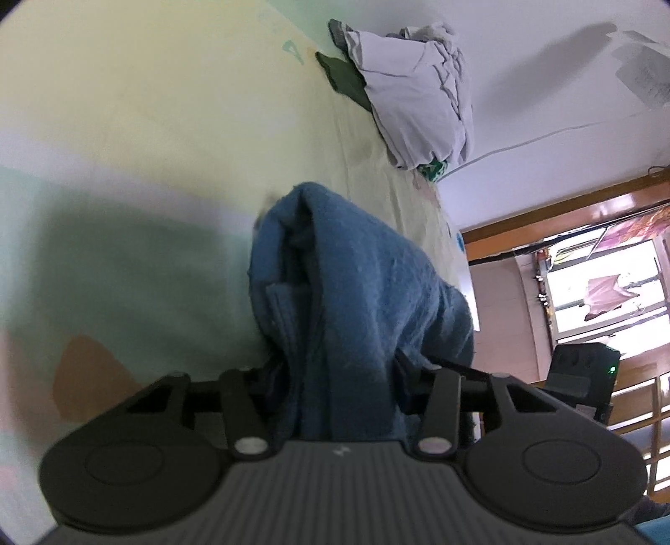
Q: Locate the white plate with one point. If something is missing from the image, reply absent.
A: absent
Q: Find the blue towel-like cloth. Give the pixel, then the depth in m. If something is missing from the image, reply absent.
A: [356, 293], 0.122 m
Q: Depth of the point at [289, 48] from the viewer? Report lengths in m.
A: 0.272 m
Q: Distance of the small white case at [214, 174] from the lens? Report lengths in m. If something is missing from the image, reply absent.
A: absent
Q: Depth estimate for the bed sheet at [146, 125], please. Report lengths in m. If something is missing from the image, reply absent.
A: 0.124 m
